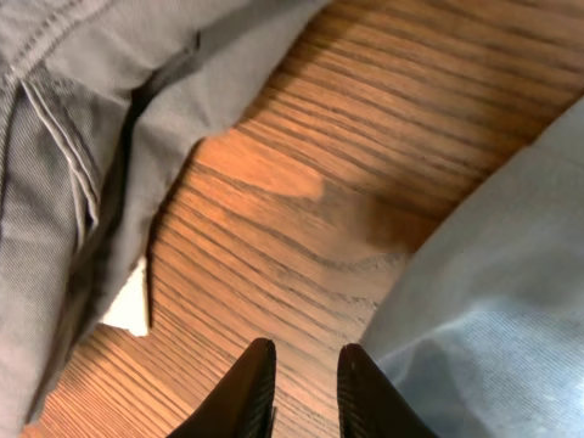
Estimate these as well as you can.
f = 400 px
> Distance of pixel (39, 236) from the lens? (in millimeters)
106 mm, roughly.
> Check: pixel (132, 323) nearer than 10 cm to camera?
No.
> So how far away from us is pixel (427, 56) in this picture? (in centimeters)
Roughly 9.9 cm.
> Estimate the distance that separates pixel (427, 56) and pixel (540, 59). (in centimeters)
About 2.6 cm.
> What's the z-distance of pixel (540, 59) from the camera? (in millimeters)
Looks like 87 mm.
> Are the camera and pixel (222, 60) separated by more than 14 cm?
No.
